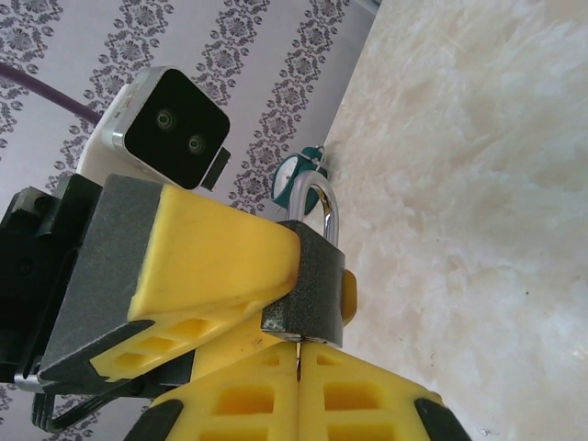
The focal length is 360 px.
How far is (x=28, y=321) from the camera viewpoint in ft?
0.361

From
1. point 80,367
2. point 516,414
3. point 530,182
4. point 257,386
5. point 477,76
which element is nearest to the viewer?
point 257,386

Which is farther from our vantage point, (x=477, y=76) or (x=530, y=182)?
(x=477, y=76)

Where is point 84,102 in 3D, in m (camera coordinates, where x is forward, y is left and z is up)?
(0.561, 0.328, 0.191)

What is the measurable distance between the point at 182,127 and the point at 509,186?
22.1cm

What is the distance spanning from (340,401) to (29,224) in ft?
0.374

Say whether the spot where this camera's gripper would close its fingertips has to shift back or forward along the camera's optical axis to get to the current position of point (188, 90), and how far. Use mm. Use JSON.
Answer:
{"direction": "forward", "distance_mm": 60}

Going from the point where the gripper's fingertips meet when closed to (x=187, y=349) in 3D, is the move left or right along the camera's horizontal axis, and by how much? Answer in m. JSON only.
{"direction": "left", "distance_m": 0.030}

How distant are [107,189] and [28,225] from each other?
0.116 feet

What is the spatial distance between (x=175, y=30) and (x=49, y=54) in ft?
0.626

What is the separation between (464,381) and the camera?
228 mm

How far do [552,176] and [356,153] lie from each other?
281 mm

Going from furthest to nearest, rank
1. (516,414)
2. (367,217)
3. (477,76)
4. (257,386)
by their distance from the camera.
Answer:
(367,217)
(477,76)
(516,414)
(257,386)

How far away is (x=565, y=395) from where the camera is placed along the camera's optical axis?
6.98 inches

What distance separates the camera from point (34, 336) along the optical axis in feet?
0.348

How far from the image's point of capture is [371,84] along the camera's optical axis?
52.8 cm

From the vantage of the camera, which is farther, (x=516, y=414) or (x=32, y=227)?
(x=516, y=414)

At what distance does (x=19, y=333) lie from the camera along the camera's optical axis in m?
0.108

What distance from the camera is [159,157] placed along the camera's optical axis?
15.2 centimetres

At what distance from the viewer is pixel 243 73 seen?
24.95 inches

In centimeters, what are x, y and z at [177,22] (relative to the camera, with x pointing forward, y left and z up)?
(58.9, 19.2, 33.2)

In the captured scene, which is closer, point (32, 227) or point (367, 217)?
point (32, 227)

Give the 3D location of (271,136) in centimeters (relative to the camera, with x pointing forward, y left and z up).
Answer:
(66.4, 4.2, 16.1)

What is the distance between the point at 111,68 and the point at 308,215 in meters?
0.389

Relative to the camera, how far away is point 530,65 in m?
0.273

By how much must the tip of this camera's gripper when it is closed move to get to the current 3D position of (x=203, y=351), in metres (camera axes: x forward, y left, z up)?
(0.031, 0.032, -0.009)

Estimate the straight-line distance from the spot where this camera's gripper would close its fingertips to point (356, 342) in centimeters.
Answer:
26.4
